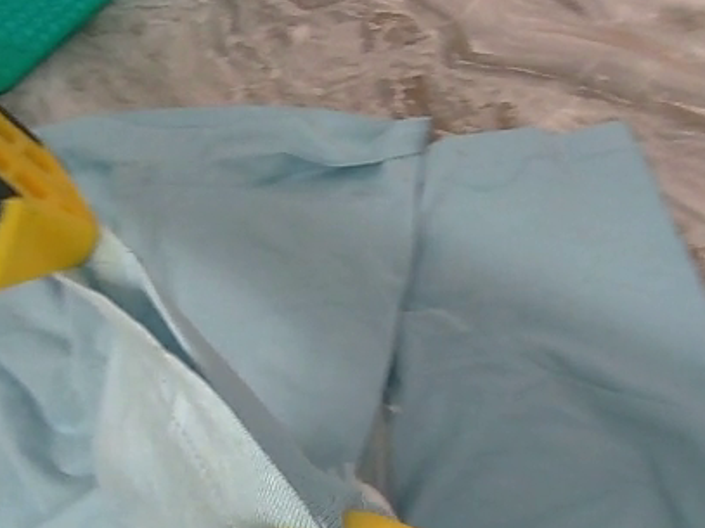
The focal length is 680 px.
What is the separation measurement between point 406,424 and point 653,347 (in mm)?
131

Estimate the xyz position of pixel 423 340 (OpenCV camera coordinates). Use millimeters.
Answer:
(37, 41, 359)

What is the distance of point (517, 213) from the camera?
398 millimetres

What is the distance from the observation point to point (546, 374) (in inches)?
13.55

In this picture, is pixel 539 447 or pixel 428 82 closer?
pixel 539 447

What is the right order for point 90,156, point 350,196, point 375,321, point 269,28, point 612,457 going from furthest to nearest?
1. point 269,28
2. point 90,156
3. point 350,196
4. point 375,321
5. point 612,457

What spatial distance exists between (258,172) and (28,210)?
254mm

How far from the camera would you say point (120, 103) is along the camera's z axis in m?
0.511

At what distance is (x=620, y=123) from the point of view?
42.8 cm

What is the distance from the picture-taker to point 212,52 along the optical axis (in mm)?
530

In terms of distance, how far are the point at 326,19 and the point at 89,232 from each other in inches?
14.60

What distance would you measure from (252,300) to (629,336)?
199 mm

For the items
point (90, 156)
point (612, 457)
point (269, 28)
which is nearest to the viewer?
point (612, 457)

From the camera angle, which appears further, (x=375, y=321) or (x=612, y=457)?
(x=375, y=321)

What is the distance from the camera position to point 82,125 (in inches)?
19.39

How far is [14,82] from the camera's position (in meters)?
0.534

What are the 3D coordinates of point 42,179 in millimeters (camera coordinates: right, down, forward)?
(-98, -27, 212)

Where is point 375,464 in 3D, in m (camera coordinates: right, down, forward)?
(0.010, 0.095, 0.315)

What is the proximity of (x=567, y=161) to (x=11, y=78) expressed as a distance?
1.391 feet

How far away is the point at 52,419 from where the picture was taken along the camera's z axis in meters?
0.363

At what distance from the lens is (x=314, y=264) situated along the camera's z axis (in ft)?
1.245

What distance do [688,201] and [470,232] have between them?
130 mm

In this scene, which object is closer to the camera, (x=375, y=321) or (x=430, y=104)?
(x=375, y=321)
